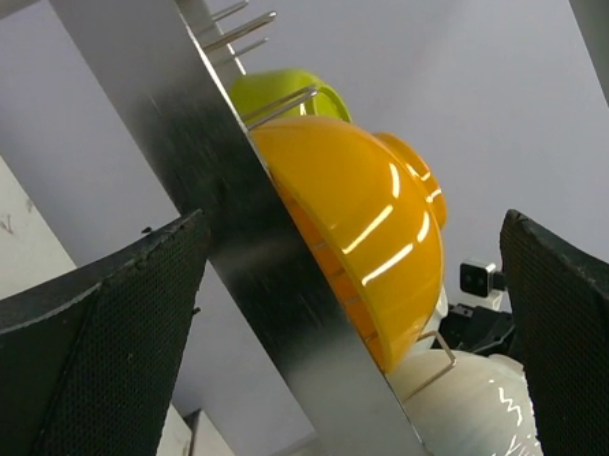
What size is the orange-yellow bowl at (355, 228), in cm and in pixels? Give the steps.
Actual size ≈ 8.8 cm
Edge pixels: (316, 116), (429, 315)
Size in pixels = √((429 - 316)² + (315 - 116)²) = 229 px
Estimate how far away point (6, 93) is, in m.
0.780
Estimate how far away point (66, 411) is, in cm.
8.1
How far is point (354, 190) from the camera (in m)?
0.186
